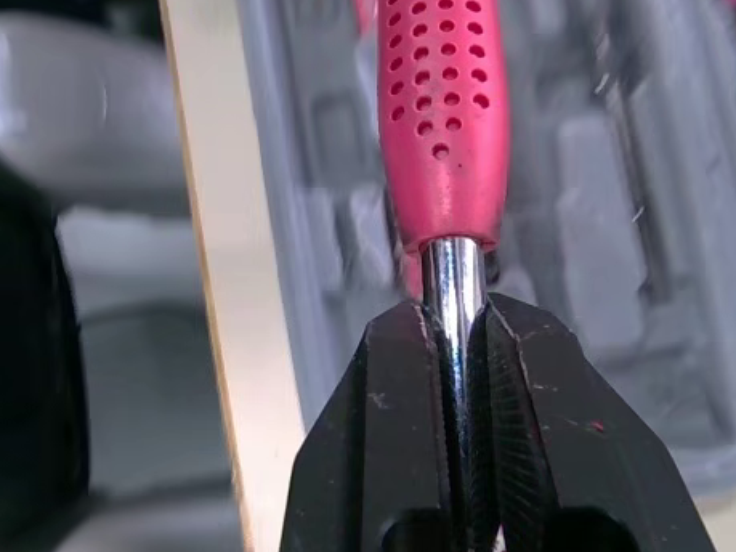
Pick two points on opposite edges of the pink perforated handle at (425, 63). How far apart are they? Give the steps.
Actual size ≈ 2.0 cm
Opposite edges: (380, 66), (500, 59)
Size in the image = √((500 - 380)² + (66 - 59)²) = 120 px
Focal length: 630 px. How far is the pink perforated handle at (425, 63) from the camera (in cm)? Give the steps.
Depth = focal length × actual size / size in the image = 630 × 2.0 / 120 = 10.5 cm
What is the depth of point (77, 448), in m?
0.31
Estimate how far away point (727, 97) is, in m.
0.17
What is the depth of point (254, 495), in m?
0.20
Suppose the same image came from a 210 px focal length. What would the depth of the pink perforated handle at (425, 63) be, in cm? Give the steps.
Depth = focal length × actual size / size in the image = 210 × 2.0 / 120 = 3.5 cm
